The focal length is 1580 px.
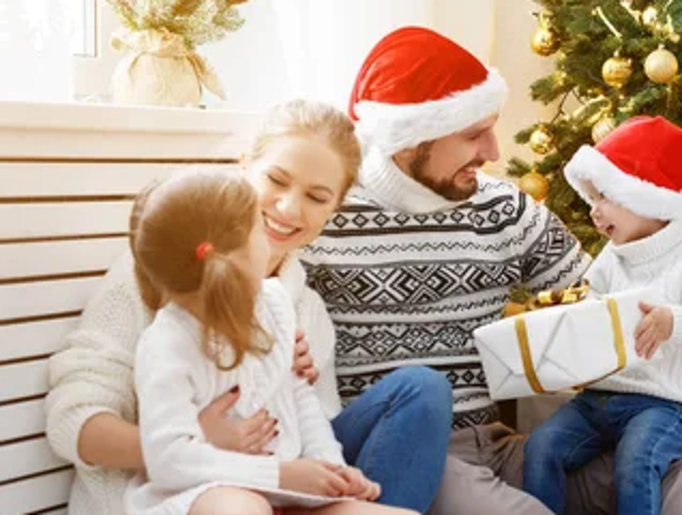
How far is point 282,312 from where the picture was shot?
2.17 metres

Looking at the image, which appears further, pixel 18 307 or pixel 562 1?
pixel 562 1

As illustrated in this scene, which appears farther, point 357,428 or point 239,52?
point 239,52

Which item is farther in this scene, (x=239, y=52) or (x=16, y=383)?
(x=239, y=52)

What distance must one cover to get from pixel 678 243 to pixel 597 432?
0.33 metres

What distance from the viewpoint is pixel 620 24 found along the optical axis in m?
3.04

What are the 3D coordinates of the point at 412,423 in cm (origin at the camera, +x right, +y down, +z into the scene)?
(10, 23, 222)

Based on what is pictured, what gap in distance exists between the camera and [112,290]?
223cm

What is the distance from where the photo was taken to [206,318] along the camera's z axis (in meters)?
2.01

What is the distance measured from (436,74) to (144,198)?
2.04ft

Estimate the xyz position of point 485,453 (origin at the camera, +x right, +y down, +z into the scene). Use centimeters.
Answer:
(23, 32, 253)

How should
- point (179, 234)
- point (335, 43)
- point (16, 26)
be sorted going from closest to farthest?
point (179, 234), point (16, 26), point (335, 43)

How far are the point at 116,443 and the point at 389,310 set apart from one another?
0.57 m

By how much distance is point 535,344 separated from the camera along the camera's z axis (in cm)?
238

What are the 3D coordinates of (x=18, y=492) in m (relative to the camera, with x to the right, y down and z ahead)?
(-0.45, 0.33, 2.25)

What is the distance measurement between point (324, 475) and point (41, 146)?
621 millimetres

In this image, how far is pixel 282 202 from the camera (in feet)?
7.38

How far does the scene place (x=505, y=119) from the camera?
12.1ft

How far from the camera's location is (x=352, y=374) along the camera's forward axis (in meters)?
2.49

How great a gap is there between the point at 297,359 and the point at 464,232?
45cm

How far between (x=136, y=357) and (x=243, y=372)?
145 mm

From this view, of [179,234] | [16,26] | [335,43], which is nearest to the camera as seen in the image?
[179,234]

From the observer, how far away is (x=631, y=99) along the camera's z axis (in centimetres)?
296
